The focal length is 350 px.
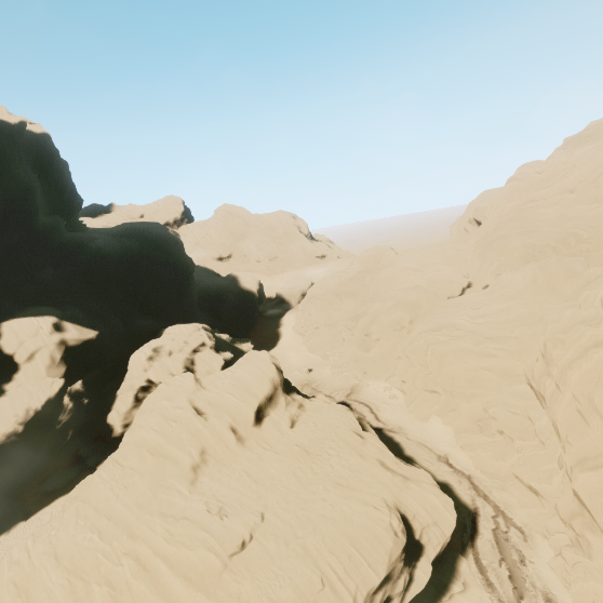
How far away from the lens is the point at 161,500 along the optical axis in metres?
21.4

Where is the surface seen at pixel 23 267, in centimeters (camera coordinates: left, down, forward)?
(3864, -469, 4588)

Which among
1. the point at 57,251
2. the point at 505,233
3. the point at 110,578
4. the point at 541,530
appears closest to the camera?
the point at 110,578

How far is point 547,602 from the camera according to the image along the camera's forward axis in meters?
21.1

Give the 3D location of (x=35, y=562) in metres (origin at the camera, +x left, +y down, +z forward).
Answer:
(15.97, 15.61, 20.21)

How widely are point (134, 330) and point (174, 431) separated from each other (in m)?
31.9

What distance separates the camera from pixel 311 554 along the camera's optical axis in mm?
18007

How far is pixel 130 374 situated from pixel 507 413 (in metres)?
40.9

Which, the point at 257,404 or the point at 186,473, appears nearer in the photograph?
the point at 186,473

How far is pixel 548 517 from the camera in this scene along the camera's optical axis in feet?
78.7

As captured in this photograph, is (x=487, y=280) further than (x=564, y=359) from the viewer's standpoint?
Yes

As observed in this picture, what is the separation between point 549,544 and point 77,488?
1277 inches

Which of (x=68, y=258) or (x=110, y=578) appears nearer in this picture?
(x=110, y=578)

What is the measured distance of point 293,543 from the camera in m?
18.4

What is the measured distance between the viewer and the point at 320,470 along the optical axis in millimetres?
24043

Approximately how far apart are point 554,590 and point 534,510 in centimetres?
480

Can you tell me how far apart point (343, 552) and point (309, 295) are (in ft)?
150

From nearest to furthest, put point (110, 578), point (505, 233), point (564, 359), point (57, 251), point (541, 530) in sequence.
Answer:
point (564, 359) → point (110, 578) → point (541, 530) → point (505, 233) → point (57, 251)

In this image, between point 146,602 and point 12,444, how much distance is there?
1086 inches

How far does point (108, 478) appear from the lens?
2432 cm

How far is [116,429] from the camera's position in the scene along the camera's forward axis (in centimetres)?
4054

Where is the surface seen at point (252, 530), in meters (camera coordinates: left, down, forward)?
(2.71, 12.35, 18.84)

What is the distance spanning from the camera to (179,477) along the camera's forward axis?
21.9 metres
